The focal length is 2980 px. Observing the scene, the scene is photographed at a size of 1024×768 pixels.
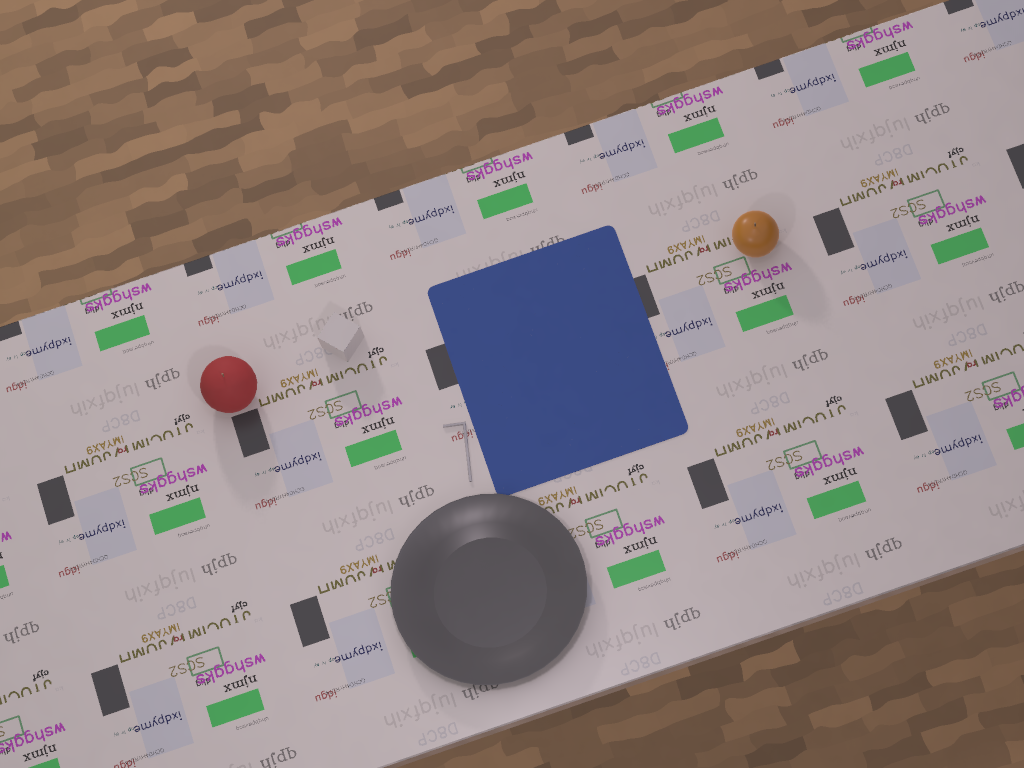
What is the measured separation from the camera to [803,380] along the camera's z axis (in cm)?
407.0

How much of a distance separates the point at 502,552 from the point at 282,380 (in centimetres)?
40.3

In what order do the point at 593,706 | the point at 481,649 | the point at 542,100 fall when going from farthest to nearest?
the point at 542,100, the point at 593,706, the point at 481,649

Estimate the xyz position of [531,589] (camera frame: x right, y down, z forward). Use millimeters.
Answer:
(26, 277, 4010)

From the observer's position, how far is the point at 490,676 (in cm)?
396.0

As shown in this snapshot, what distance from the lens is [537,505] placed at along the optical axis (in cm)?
402.6

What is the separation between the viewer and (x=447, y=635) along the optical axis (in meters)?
4.00

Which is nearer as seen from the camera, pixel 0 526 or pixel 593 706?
pixel 0 526

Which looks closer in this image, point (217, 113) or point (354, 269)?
point (354, 269)

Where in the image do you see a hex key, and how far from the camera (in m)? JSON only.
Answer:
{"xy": [466, 445], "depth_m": 4.085}

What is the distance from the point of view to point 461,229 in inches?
165.09

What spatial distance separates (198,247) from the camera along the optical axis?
5185 mm

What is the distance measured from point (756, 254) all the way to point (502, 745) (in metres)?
1.13

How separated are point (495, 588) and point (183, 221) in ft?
4.68

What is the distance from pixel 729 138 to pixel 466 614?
30.54 inches

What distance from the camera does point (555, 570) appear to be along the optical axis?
157.86 inches

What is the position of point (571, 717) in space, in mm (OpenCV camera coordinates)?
(97, 543, 4849)

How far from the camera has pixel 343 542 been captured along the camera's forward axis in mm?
4062
